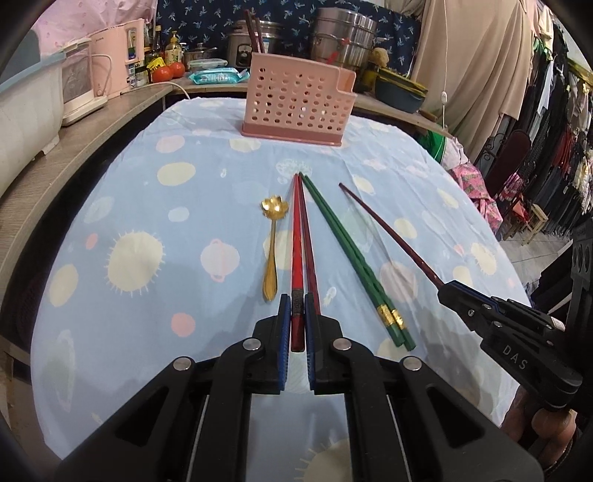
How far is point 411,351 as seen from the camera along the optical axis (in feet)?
0.524

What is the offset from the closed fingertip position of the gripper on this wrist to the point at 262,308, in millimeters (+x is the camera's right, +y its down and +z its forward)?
(-26, 17, 36)

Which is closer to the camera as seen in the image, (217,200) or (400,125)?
(217,200)

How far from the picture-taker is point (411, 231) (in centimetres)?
26.3

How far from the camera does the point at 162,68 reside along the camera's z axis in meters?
0.536

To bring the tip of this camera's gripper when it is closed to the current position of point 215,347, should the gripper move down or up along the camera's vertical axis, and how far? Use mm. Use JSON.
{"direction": "down", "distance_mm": 40}

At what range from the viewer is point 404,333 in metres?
0.165

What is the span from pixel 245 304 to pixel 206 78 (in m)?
0.723

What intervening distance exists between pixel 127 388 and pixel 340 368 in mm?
147

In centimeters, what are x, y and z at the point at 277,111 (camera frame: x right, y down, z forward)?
(-3.2, -20.7, 32.4)

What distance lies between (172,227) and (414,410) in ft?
0.744

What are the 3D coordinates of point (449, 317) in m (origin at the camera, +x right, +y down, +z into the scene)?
(0.157, 0.080, 0.187)

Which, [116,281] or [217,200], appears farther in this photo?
[217,200]

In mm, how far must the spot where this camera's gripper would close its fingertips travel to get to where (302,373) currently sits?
58

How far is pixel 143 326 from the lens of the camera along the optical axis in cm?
13.3

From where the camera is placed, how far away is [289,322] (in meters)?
0.102

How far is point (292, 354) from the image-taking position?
0.148 meters

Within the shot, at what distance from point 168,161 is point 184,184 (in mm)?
66

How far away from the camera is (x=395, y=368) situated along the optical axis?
67mm

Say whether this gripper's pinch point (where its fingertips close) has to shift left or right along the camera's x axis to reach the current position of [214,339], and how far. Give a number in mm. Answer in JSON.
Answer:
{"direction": "left", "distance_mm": 58}

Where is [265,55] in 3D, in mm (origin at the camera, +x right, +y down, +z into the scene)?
(-46, -267, 247)

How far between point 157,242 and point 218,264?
0.066 meters

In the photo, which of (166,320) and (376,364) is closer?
(376,364)

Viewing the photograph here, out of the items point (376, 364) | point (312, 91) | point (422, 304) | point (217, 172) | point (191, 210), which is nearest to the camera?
point (376, 364)

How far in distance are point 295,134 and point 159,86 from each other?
481 millimetres

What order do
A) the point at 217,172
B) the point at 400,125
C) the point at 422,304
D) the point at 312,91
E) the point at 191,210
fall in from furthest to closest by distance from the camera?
the point at 400,125 → the point at 312,91 → the point at 217,172 → the point at 191,210 → the point at 422,304

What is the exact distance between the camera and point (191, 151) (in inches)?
11.30
